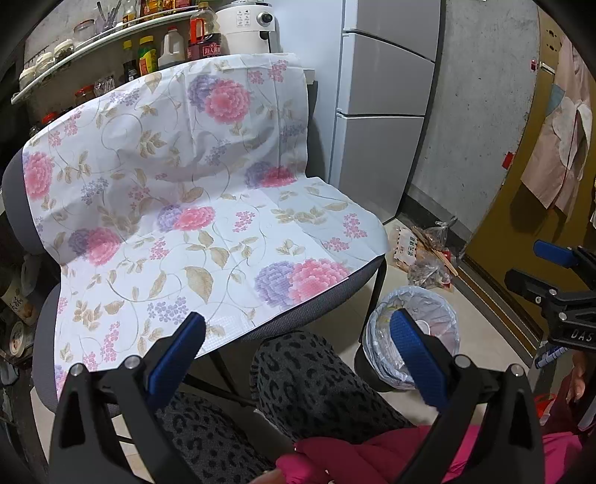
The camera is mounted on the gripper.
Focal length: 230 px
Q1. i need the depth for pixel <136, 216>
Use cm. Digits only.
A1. 44.2

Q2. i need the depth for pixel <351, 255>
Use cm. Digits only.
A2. 40.2

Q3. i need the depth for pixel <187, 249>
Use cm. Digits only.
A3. 40.6

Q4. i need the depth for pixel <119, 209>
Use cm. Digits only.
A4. 39.8

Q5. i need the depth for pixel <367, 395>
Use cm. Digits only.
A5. 28.9

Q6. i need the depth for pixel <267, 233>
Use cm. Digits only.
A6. 44.8

